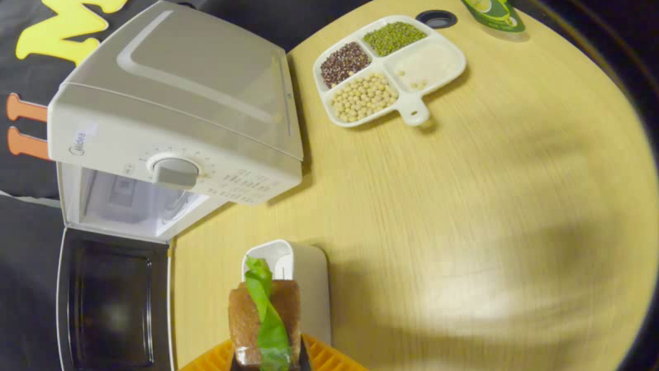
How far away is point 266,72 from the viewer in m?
0.30

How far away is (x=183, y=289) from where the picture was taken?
0.40 metres

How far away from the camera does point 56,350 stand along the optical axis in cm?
45.0

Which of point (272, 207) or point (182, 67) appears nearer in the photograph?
point (182, 67)

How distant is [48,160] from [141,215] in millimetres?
565

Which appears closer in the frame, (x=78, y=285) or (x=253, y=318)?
(x=253, y=318)

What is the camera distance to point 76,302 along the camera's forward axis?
259mm

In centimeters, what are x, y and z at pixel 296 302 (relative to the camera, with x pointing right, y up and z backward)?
(-1.4, -6.2, -11.3)

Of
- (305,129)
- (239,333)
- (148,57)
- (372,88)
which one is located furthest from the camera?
(305,129)

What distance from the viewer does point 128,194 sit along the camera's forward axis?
392 millimetres

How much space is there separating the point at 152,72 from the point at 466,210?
0.27 m

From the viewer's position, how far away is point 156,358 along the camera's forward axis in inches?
12.37

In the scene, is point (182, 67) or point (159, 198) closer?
point (182, 67)

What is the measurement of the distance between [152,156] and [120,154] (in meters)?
0.03

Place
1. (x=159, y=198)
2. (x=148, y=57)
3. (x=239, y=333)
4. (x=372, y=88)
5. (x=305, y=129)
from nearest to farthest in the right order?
(x=239, y=333)
(x=148, y=57)
(x=372, y=88)
(x=305, y=129)
(x=159, y=198)

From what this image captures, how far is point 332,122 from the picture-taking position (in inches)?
11.50

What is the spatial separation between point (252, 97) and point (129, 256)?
43.6cm

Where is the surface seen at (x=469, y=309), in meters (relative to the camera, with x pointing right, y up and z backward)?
(0.101, -0.084, -0.142)

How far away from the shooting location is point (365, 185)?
0.779ft

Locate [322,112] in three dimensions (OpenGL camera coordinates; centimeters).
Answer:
(-0.4, 10.0, -31.0)

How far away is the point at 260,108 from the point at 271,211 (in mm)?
136

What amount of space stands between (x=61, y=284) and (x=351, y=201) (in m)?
0.51

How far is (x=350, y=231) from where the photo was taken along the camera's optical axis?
229 mm
